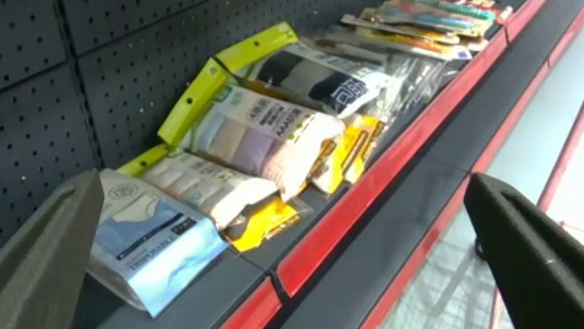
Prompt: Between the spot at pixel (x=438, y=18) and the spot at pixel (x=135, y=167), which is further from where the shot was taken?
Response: the spot at pixel (x=438, y=18)

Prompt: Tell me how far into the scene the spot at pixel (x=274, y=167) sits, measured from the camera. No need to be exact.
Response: 611 mm

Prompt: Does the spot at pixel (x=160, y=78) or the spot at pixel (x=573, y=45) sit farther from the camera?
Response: the spot at pixel (x=573, y=45)

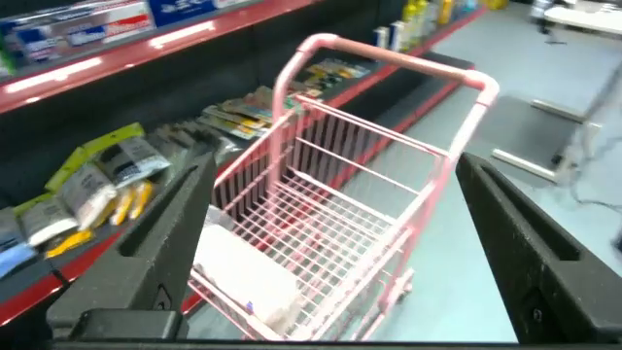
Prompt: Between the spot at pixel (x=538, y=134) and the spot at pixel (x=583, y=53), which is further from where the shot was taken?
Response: the spot at pixel (x=583, y=53)

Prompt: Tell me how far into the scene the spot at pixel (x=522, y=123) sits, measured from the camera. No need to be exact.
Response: 1983 mm

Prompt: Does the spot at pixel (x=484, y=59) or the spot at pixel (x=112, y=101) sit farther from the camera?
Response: the spot at pixel (x=484, y=59)

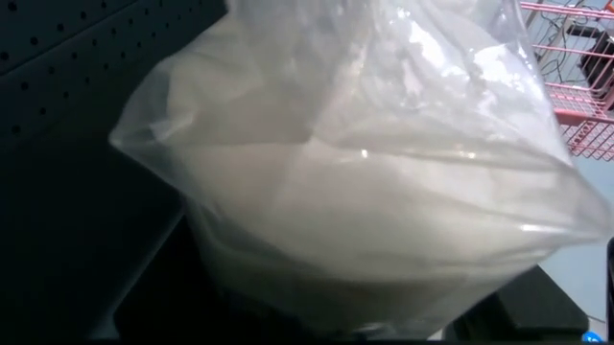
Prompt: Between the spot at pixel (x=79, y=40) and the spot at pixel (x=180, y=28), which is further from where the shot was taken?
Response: the spot at pixel (x=180, y=28)

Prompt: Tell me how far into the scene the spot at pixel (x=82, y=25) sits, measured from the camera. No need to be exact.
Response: 273 mm

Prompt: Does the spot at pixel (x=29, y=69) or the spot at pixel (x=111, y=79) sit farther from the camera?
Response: the spot at pixel (x=111, y=79)

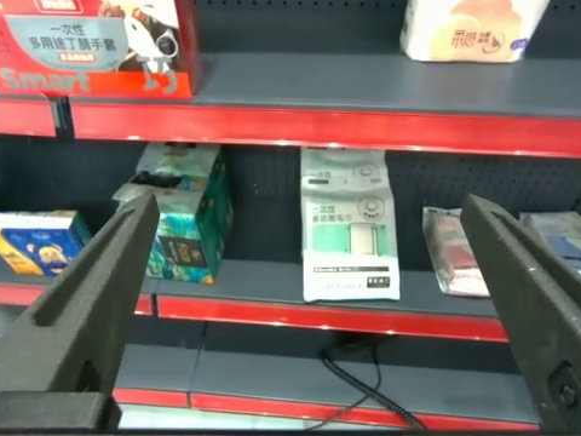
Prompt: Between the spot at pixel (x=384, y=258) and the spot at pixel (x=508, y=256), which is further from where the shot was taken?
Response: the spot at pixel (x=384, y=258)

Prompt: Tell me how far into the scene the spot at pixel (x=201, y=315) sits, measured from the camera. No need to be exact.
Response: 757 mm

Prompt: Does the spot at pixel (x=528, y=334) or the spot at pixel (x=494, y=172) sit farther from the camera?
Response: the spot at pixel (x=494, y=172)

